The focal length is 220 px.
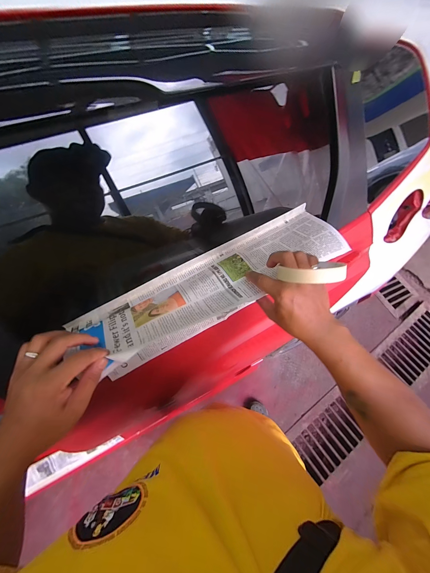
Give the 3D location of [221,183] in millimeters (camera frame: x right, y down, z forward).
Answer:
(52, -786, 1681)

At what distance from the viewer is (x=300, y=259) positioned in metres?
0.335

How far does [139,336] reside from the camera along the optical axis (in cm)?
33.2

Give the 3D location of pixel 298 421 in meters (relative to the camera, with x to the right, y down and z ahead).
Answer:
(0.480, 0.781, 1.267)

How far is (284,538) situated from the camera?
0.189m

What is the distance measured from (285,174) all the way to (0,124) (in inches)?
72.56

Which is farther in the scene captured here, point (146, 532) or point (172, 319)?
point (172, 319)

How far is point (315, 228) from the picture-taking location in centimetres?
44.6

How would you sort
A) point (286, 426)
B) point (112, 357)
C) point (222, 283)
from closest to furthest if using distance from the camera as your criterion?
point (112, 357) < point (222, 283) < point (286, 426)

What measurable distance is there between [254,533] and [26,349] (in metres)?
0.315

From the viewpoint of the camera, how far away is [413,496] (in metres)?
0.225

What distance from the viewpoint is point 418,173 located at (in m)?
0.611

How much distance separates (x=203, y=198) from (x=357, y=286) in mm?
1181

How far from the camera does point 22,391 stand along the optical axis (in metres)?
0.246

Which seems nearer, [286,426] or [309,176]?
[286,426]

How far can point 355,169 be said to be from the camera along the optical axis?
19.48 inches

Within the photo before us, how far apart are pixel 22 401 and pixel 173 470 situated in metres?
0.193

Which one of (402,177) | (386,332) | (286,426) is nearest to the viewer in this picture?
(402,177)

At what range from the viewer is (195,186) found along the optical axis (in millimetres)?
1620

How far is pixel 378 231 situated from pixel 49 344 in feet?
2.832

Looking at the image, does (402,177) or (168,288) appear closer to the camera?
(168,288)

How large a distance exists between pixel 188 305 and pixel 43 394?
0.210 m

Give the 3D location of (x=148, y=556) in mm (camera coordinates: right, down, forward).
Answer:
(-55, 222, 181)
